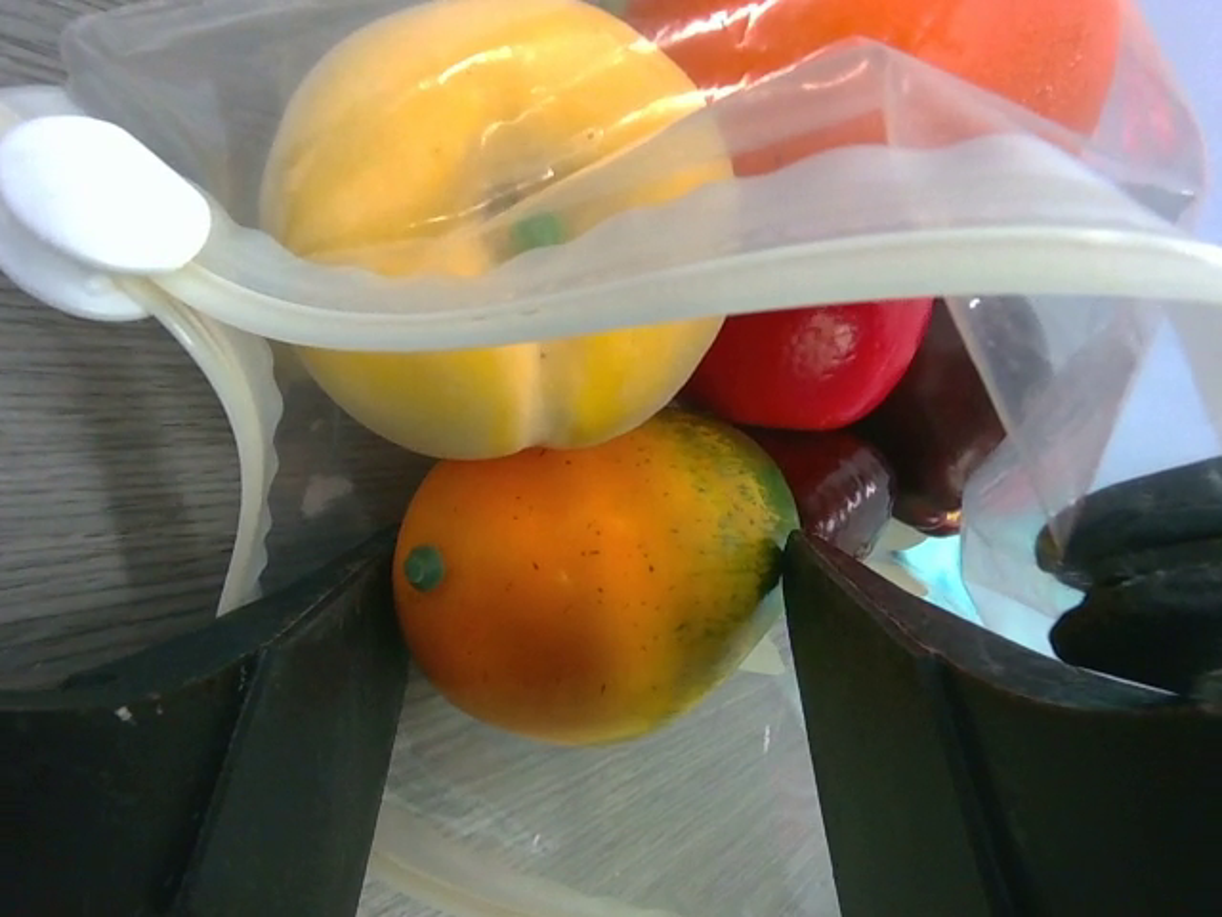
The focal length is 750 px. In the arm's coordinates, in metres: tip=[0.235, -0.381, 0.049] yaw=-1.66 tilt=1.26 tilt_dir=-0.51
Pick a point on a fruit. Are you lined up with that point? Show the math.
Fruit: pixel (583, 591)
Going straight down, the gripper lands at: (599, 547)
Error right in the picture ≈ -0.026 m
Error up in the picture ≈ -0.008 m
Picture right, in the arm's axes = (cos(yaw), sin(yaw)) = (cos(-1.66), sin(-1.66)) = (-0.089, -0.996)
Picture up, in the arm's axes = (-sin(yaw), cos(yaw)) = (0.996, -0.089)
Move = error right × picture right + error up × picture up = -0.026 × (-0.089, -0.996) + (-0.008) × (0.996, -0.089) = (-0.006, 0.027) m
New position = tip + move = (0.235, -0.381) + (-0.006, 0.027) = (0.229, -0.354) m
Length of the move = √((-0.006)² + 0.027²) = 0.028 m
Lined up (within 0.02 m)? 0.028 ≥ 0.02, so no
